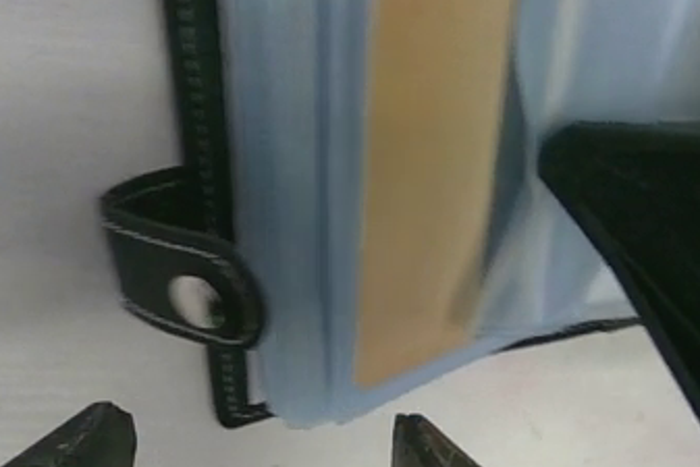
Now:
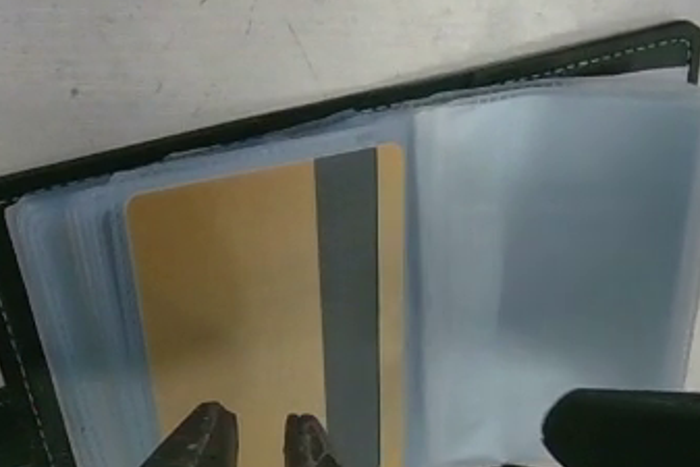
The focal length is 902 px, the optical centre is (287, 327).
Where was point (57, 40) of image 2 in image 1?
out of view
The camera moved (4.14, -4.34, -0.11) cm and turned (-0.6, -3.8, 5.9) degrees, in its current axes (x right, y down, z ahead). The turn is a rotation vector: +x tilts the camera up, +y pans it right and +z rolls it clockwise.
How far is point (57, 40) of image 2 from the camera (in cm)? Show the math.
Match in image 1: out of view, so can't triangulate
Estimated depth ≈ 15.1 cm
